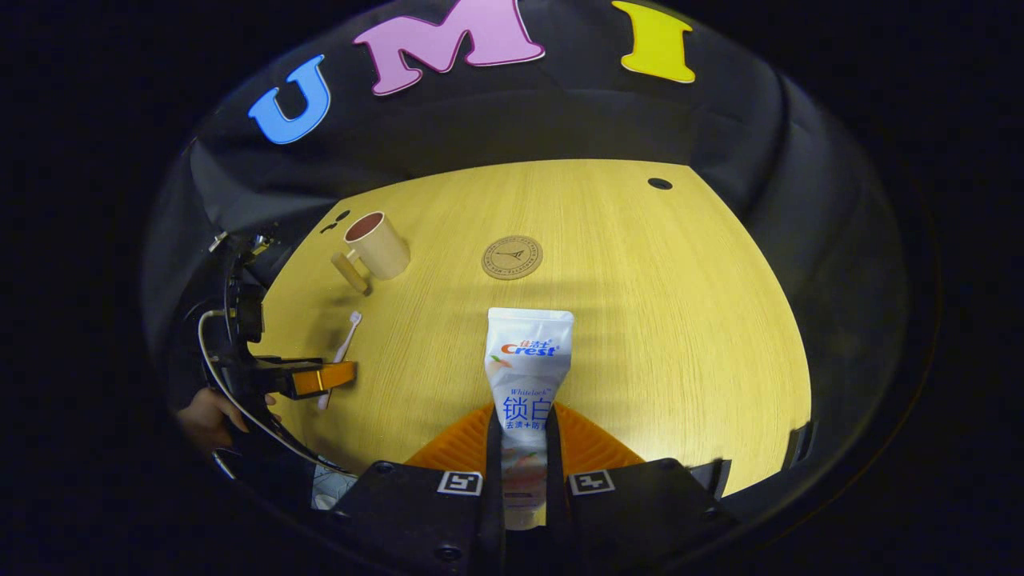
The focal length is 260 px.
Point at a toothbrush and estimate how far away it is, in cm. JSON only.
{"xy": [357, 317], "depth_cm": 35.1}
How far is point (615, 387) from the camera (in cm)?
23.9
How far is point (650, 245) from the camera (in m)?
0.354
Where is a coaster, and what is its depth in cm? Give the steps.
Location: (514, 257)
Opposite edges: (482, 264), (541, 250)
Size in the image = sqrt((541 - 482)**2 + (264 - 250)**2) = 61 px
Actual size ~ 9.2 cm
Depth = focal length * actual size / size in the image = 260 * 9.2 / 61 = 39.2 cm
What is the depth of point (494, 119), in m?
0.450
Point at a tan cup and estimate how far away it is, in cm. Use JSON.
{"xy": [378, 246], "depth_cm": 34.9}
